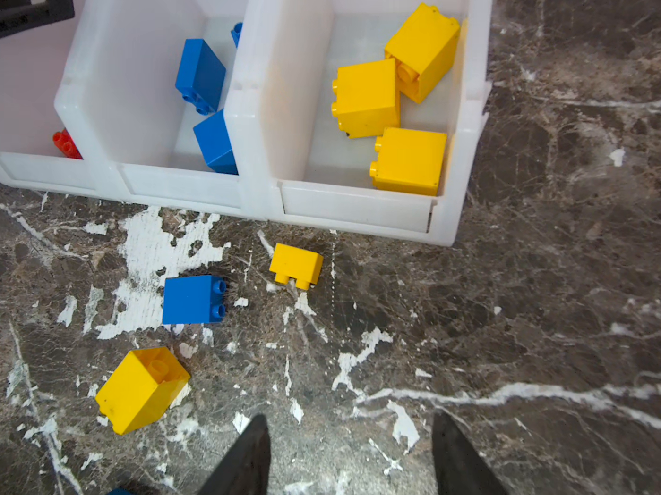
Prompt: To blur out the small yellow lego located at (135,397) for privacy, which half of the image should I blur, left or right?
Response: left

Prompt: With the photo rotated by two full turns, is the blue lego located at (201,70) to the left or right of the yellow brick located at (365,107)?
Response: left

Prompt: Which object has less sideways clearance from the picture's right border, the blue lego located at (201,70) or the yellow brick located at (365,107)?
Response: the yellow brick

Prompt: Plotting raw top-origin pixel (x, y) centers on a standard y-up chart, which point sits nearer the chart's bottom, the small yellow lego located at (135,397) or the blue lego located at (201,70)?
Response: the blue lego

